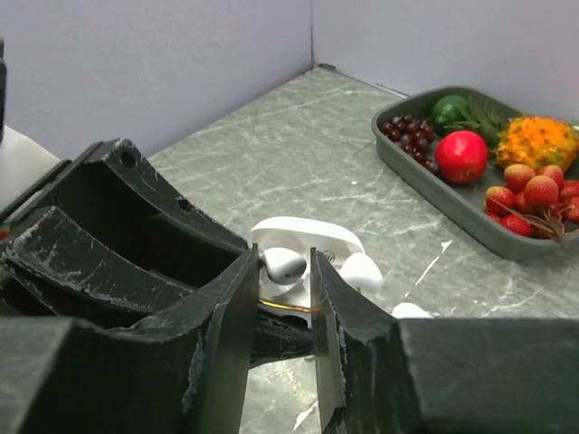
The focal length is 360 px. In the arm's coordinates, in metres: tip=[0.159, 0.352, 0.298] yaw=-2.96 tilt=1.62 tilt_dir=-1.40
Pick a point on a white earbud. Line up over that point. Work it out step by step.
White earbud: pixel (360, 273)
Spot straight below the gripper: (284, 268)
Error right in the image: about 0.032 m
Error up in the image: about -0.005 m
Image right, in the arm's axes = (cos(yaw), sin(yaw)) = (cos(-2.96), sin(-2.96)) = (-0.984, -0.181)
Image up, in the arm's axes = (-sin(yaw), cos(yaw)) = (0.181, -0.984)
Move = error right * image right + error up * image up = 0.032 * (-0.984, -0.181) + (-0.005) * (0.181, -0.984) = (-0.032, -0.001) m
Target = tip + move = (0.159, 0.352) + (-0.032, -0.001) = (0.127, 0.351) m
Length of the move = sqrt((-0.032)^2 + (-0.001)^2) = 0.032 m
Lined up to begin with (within 0.02 m)? 0.032 >= 0.02, so no
